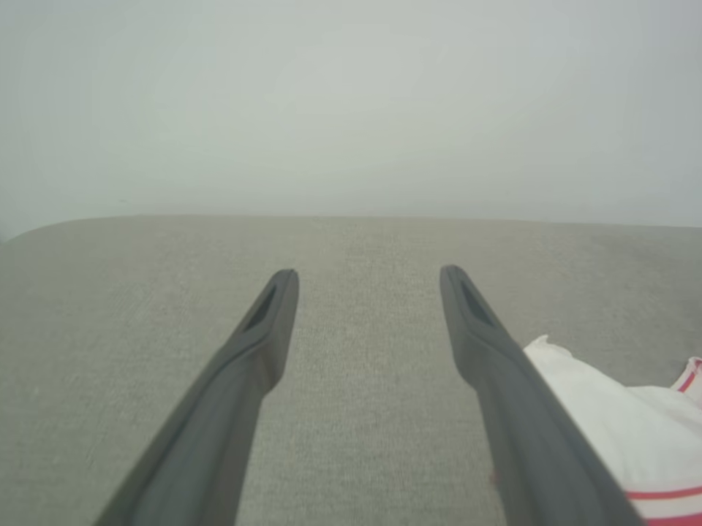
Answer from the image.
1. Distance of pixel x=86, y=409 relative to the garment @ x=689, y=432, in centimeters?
39.2
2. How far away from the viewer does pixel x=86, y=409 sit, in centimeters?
24.6
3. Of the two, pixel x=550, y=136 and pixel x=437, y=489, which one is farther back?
pixel x=550, y=136
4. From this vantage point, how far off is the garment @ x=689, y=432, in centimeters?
20.6
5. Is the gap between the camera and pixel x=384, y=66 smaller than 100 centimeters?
Yes
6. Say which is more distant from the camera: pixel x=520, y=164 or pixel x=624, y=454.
pixel x=520, y=164
